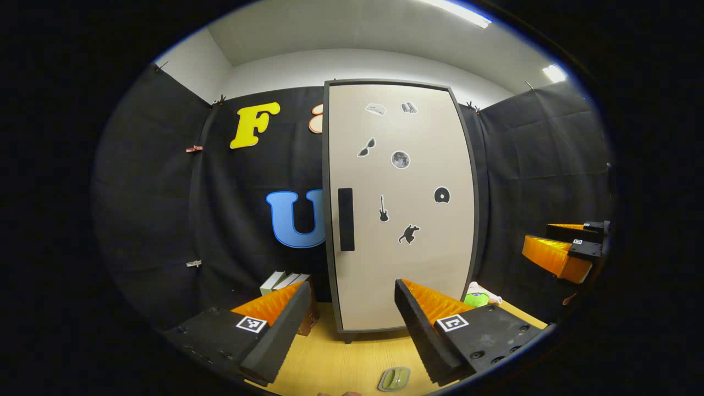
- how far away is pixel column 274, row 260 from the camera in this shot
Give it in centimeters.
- 79.2 cm
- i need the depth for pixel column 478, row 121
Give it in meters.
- 0.941 m
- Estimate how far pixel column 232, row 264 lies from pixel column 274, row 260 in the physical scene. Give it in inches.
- 10.8 in
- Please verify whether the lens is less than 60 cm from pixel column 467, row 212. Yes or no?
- yes
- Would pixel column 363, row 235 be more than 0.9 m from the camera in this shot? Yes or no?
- no
